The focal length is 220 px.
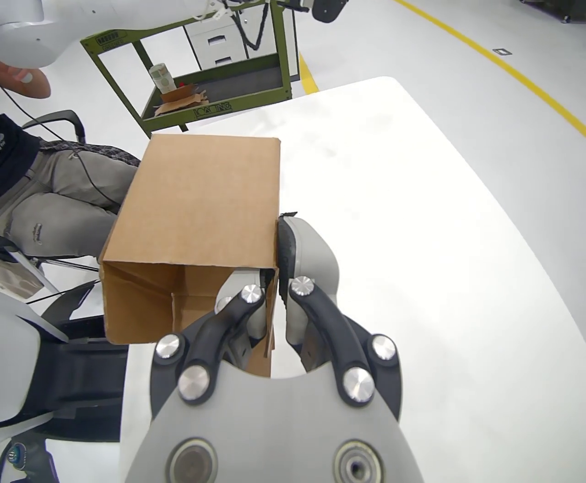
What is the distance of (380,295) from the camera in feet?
0.946

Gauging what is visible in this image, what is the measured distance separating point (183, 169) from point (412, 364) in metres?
0.308

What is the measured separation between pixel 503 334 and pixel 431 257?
0.120 metres

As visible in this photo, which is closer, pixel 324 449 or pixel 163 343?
pixel 324 449

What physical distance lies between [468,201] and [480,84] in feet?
5.481

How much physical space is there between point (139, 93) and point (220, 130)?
2.067 meters

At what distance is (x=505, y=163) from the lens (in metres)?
0.997

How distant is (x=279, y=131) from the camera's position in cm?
49.3

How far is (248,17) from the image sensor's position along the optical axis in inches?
50.21

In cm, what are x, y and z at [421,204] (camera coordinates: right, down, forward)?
(22.2, -4.3, 33.6)

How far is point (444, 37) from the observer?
1609 millimetres

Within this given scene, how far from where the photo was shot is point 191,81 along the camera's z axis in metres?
1.009

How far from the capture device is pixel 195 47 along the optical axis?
1.421 metres

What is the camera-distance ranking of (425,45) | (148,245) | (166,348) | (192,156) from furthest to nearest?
(425,45) > (192,156) > (148,245) > (166,348)

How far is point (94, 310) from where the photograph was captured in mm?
638

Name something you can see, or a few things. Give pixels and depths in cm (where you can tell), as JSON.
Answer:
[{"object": "carton", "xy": [197, 202], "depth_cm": 11.0}, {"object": "green cart", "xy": [197, 81]}]

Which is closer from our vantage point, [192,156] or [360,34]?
[192,156]

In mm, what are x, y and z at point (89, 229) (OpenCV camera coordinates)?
(-514, -5, 580)
